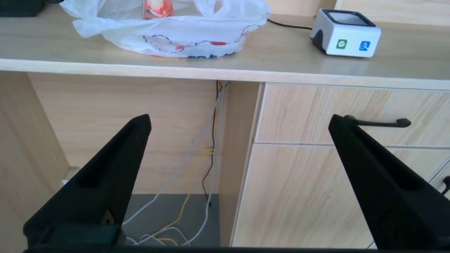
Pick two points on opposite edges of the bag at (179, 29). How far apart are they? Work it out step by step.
True span ≈ 29.0 cm
Edge pixels: (74, 29), (256, 29)
Span in the image = 256 - 74 = 182 px
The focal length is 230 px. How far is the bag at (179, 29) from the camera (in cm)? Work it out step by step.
Depth = focal length · true span / span in the image = 230 · 29.0 / 182 = 36.6 cm
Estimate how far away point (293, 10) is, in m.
0.77
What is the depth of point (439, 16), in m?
0.81
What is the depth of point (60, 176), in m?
1.05
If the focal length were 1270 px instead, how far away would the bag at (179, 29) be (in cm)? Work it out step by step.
Depth = focal length · true span / span in the image = 1270 · 29.0 / 182 = 202.4 cm
